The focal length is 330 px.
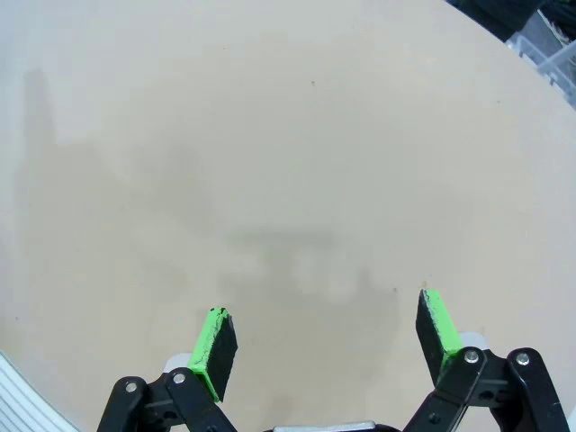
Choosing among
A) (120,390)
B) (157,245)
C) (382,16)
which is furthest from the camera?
(382,16)

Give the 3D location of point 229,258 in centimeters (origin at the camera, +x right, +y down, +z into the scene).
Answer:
(-4.6, 2.8, 24.5)

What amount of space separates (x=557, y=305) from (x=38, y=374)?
1.742 ft

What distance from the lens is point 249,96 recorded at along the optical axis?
0.261m

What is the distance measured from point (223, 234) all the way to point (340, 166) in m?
0.107

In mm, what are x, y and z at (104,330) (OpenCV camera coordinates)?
(-154, 90, 232)

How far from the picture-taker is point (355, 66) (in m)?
0.270

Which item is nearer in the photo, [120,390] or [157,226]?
[120,390]

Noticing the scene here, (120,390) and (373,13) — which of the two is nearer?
(120,390)

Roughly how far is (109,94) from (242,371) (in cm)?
26.9

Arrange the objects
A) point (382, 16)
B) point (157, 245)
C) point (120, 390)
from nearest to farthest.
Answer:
1. point (120, 390)
2. point (157, 245)
3. point (382, 16)

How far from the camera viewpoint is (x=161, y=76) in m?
0.260

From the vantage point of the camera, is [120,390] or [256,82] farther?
[256,82]

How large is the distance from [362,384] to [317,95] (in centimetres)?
24.4

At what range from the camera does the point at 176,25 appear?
0.267m

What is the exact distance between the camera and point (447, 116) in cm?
26.9

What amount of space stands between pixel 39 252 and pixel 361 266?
28.5cm

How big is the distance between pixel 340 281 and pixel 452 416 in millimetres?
186

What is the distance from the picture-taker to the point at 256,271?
0.244m

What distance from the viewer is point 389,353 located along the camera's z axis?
0.794ft

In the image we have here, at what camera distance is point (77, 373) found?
0.739ft

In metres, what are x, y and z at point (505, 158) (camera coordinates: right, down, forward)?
(0.213, -0.063, 0.268)

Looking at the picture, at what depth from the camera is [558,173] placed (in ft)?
0.888
